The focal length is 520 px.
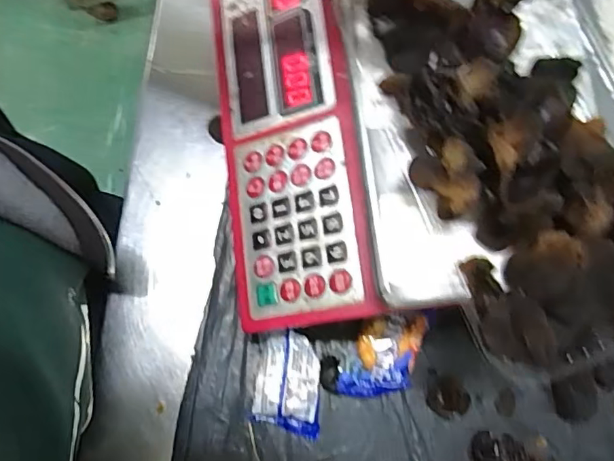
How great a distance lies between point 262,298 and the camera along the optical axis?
340 mm

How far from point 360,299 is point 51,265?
17.7 cm

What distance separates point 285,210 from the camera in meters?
0.342

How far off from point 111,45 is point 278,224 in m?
1.158

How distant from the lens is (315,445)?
0.361m

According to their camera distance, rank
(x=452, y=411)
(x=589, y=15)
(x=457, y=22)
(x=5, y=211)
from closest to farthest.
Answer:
1. (x=5, y=211)
2. (x=457, y=22)
3. (x=589, y=15)
4. (x=452, y=411)

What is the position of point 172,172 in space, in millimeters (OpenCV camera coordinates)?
(-105, -45, 408)

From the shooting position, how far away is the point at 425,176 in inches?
10.55

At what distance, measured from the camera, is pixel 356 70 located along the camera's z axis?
0.309 m

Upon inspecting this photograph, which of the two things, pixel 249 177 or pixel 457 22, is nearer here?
pixel 457 22

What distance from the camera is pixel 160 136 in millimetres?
412

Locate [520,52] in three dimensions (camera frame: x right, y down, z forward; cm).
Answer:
(12.5, -10.5, 30.9)

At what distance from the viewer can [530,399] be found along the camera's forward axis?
1.232 ft

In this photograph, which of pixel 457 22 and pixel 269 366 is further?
pixel 269 366

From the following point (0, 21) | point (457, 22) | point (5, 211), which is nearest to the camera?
point (5, 211)

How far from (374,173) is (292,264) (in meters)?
0.081

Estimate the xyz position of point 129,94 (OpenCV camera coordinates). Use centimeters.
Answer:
(-43.7, -33.5, 128.2)

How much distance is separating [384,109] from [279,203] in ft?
0.303

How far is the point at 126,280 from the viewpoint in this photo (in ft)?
1.271

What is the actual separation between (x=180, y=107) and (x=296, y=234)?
0.535 feet

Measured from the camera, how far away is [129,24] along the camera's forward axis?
1.290 meters

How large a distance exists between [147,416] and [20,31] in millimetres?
1269
